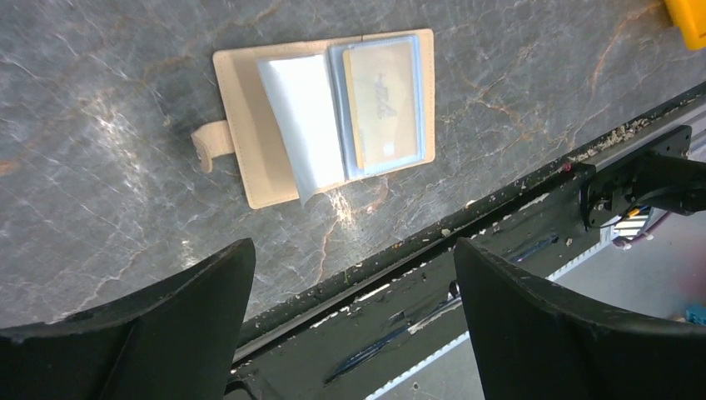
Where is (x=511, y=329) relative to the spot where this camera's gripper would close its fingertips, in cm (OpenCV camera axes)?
(4.2, 1.5, -5.5)

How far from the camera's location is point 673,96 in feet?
1.456

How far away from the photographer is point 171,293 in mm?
88

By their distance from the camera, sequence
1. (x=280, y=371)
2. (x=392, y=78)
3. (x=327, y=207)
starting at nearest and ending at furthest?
(x=392, y=78) < (x=327, y=207) < (x=280, y=371)

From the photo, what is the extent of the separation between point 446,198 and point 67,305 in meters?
0.296

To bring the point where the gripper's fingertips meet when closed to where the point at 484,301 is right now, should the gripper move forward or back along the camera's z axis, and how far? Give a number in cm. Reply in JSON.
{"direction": "back", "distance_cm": 3.6}

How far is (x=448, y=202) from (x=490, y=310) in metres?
0.236

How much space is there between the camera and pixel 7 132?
19.0 cm

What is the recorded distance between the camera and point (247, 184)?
24.9 cm

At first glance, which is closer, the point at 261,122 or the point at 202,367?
the point at 202,367

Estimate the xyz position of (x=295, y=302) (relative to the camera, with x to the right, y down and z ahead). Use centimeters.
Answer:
(-5.3, 8.4, 30.0)

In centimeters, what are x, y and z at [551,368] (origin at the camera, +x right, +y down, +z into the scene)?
(4.0, 3.5, 7.5)

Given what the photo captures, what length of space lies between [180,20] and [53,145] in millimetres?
100

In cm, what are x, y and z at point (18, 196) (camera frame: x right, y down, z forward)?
(-19.0, -0.3, 20.0)

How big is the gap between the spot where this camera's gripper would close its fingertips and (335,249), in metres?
0.154

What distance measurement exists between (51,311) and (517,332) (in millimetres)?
272

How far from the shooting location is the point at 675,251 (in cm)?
57.1

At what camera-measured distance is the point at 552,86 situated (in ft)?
1.143

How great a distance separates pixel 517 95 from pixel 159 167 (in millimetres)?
303

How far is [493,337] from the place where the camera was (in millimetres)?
107

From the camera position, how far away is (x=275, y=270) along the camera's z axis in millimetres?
283

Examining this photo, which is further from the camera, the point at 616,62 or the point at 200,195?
the point at 616,62

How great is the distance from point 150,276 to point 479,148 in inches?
11.29

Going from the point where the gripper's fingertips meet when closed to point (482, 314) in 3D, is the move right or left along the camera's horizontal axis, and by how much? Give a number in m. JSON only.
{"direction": "right", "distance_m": 0.042}

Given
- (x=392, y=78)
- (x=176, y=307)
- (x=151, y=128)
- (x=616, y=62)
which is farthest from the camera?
(x=616, y=62)

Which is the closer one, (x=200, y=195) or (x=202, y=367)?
(x=202, y=367)

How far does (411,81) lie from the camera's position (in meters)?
0.270
